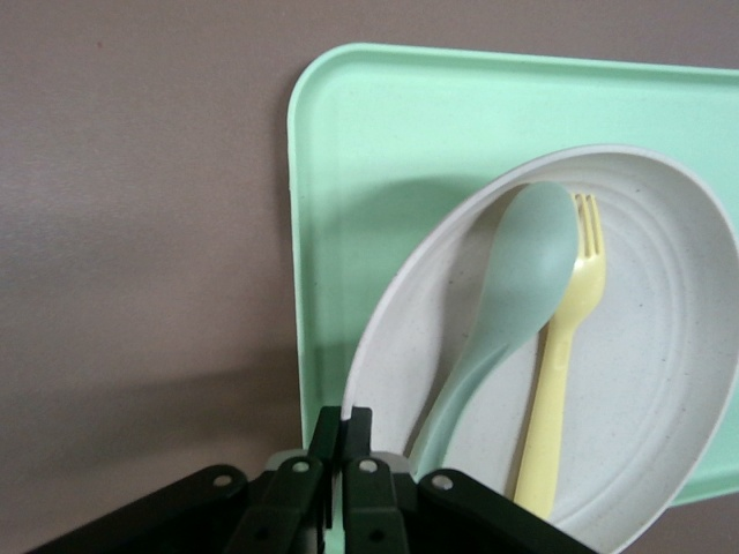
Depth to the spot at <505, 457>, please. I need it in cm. 20.1 centimetres
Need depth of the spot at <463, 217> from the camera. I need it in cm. 15.0 centimetres
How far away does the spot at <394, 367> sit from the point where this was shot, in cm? 16.9 centimetres
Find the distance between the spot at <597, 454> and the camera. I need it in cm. 21.0 centimetres
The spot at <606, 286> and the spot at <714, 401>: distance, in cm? 7.3 centimetres
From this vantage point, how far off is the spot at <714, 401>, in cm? 19.9 centimetres
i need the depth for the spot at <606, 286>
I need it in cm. 19.3 centimetres
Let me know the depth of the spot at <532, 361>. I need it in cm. 19.6 centimetres
